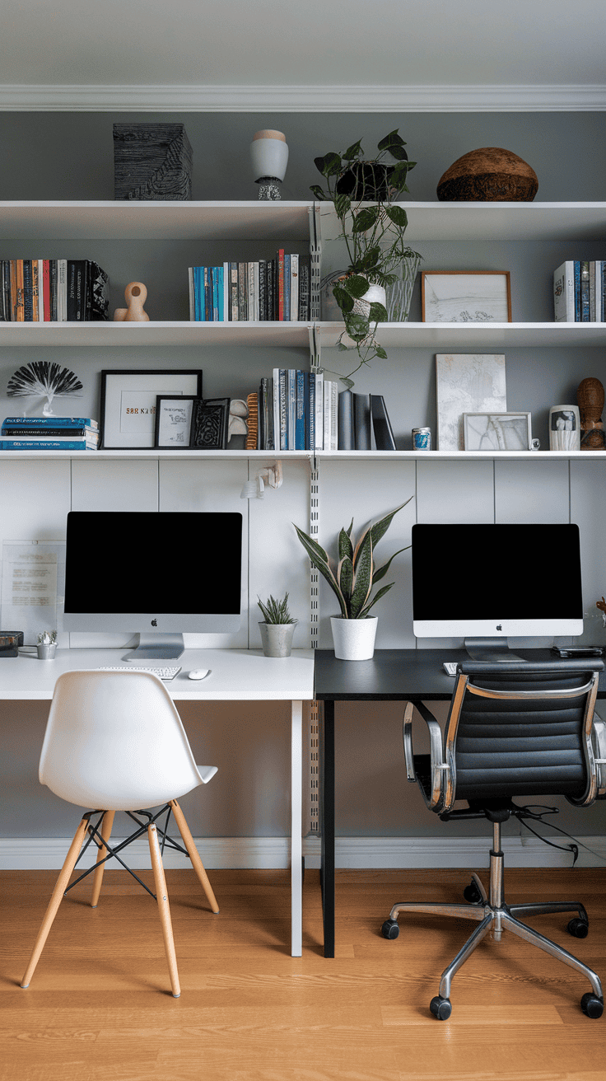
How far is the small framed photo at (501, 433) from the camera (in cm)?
252.9
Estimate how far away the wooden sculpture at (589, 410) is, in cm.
251.4
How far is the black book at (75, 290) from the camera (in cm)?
240.8
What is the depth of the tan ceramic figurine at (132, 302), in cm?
246.9
